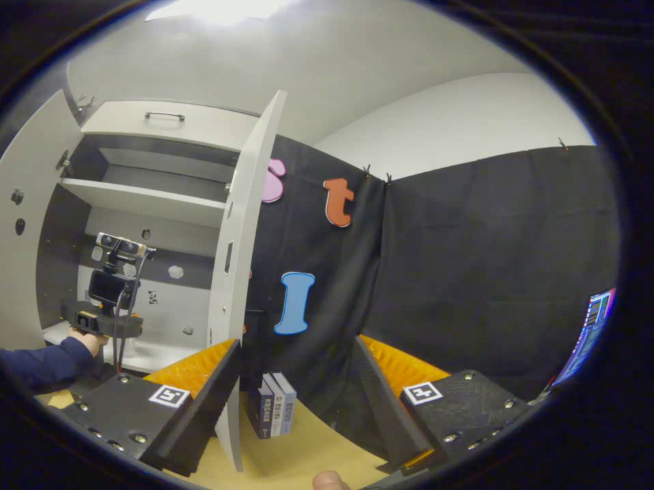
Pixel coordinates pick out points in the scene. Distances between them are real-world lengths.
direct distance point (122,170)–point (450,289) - 51.7 inches
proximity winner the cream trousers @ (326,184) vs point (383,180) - no cream trousers in this image
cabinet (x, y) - (159,197)
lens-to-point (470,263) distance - 29.6 inches
